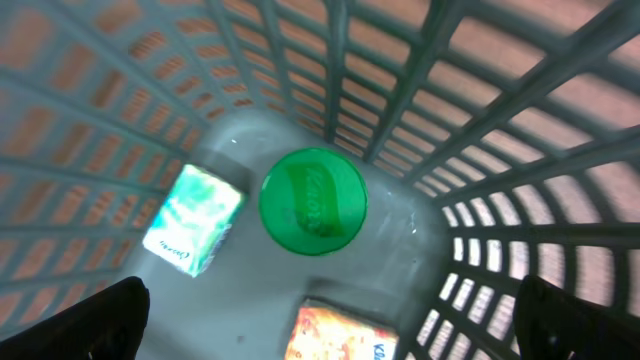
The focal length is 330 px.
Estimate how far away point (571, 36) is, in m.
0.080
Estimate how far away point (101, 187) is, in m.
0.205
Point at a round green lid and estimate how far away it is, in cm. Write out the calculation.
Pixel: (312, 203)
Edges: (258, 202), (367, 202)
Size in pixels = 367 − 258 = 109 px
Actual size ≈ 6.1 cm
Depth = focal length × actual size ÷ size in pixels = 330 × 6.1 ÷ 109 = 18.5 cm
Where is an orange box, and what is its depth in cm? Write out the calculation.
Pixel: (340, 343)
Edges: (293, 329), (387, 329)
Size in pixels = 387 − 293 = 94 px
Actual size ≈ 7.0 cm
Depth = focal length × actual size ÷ size in pixels = 330 × 7.0 ÷ 94 = 24.6 cm
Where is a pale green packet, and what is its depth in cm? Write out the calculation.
Pixel: (193, 220)
Edges: (169, 262), (218, 177)
Size in pixels = √((218 − 169)² + (262 − 177)²) = 98 px
Actual size ≈ 7.6 cm
Depth = focal length × actual size ÷ size in pixels = 330 × 7.6 ÷ 98 = 25.6 cm
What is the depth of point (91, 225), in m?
0.214
